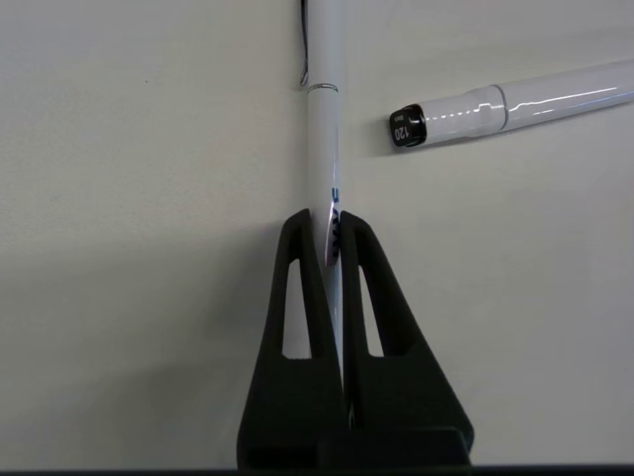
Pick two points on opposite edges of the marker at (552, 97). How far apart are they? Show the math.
Actual size ≈ 1.5 cm
Edge pixels: (548, 75), (556, 118)
Size in pixels = sqrt((556 - 548)^2 + (118 - 75)^2) = 44 px
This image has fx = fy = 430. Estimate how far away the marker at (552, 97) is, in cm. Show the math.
Depth = focal length * actual size / size in pixels = 430 * 1.5 / 44 = 14.7 cm
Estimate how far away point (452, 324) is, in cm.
15.0
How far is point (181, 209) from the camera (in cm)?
12.1
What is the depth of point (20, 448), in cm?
10.7
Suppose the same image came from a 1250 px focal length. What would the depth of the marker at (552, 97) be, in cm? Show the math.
Depth = focal length * actual size / size in pixels = 1250 * 1.5 / 44 = 42.6 cm
